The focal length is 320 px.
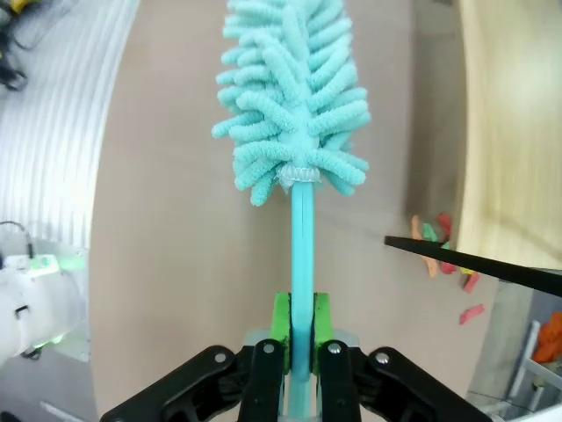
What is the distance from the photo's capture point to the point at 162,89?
14.86 inches

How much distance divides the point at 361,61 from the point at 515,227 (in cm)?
28.5

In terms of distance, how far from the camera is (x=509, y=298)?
50.57 inches

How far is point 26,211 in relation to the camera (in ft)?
1.68

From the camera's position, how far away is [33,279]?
1.401 feet

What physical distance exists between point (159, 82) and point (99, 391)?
1.538 feet

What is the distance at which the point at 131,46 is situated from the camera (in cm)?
37.3

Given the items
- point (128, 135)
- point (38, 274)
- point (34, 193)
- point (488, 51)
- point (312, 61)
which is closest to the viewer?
point (312, 61)

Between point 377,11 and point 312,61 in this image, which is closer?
point 312,61

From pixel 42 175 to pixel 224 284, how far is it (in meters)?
0.46

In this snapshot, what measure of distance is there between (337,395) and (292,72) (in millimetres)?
116

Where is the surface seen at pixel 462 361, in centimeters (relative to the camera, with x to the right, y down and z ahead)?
(28.4, 22.3, 40.3)

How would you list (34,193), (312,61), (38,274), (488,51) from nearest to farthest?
(312,61) → (488,51) → (38,274) → (34,193)

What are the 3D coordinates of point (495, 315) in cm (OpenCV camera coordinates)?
(108.3, 48.4, 128.4)

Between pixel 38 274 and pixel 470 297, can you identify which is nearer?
pixel 470 297

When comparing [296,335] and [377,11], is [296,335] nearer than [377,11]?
Yes

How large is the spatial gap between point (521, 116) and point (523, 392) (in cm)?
201.9

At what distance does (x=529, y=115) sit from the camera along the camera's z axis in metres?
0.23

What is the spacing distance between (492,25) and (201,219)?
1.310 feet

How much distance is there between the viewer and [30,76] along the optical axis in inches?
19.61

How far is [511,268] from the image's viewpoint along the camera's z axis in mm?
155

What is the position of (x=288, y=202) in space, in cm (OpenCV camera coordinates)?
(1.1, -1.9, 38.7)

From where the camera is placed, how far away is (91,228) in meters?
0.38
